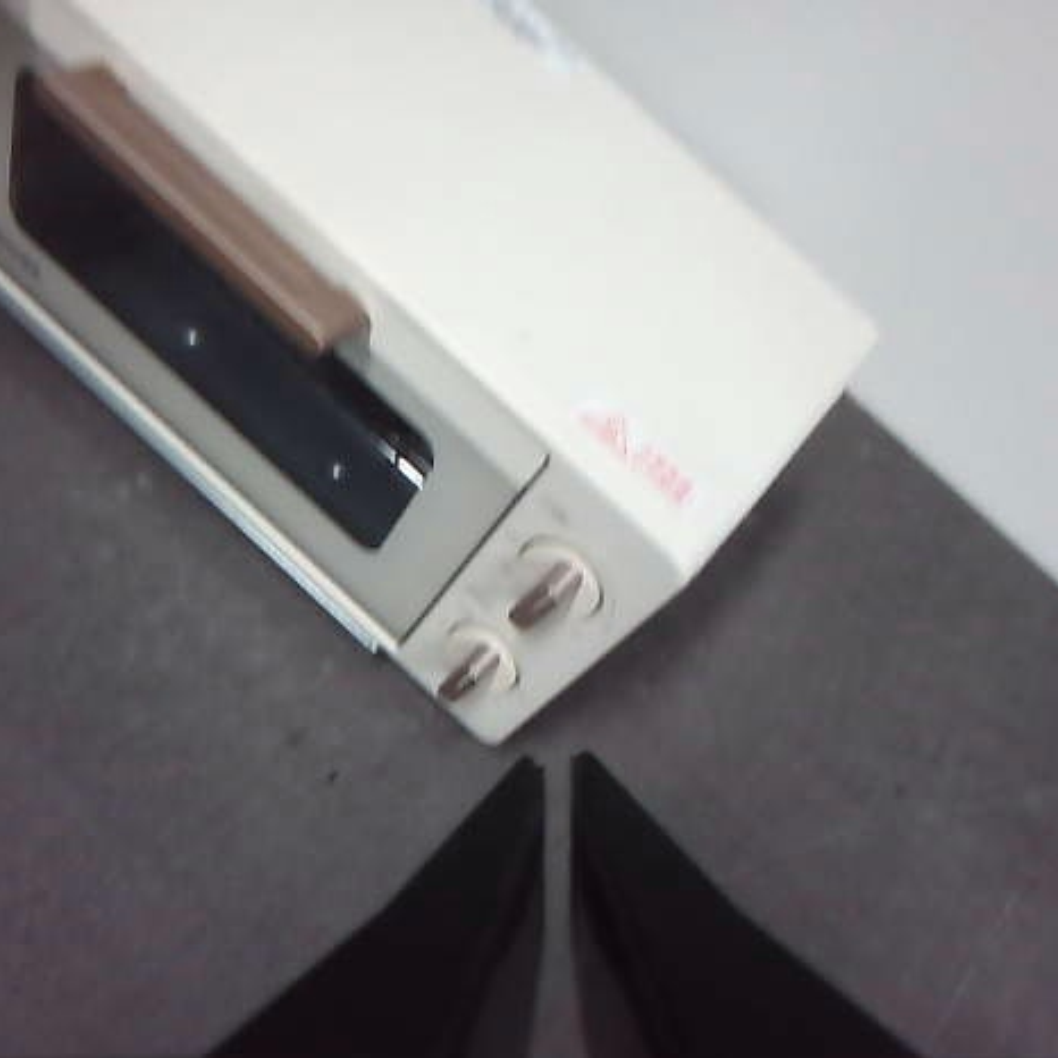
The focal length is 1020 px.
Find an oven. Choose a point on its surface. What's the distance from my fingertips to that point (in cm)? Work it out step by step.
Where the fingertips would meet: pixel (559, 787), depth ≈ 12.3 cm
Oven: pixel (486, 248), depth ≈ 37.9 cm
Ahead = object depth − fingertip depth = 37.9 − 12.3 = 25.6 cm
Right of the fingertips ≈ -2.5 cm
Down from the fingertips ≈ -13.8 cm
Distance = √(ahead² + right² + down²) = √(25.6² + (-2.5)² + (-13.8)²) = 29.2 cm
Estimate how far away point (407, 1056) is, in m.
0.07
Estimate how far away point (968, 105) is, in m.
0.65
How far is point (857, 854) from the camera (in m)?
0.58
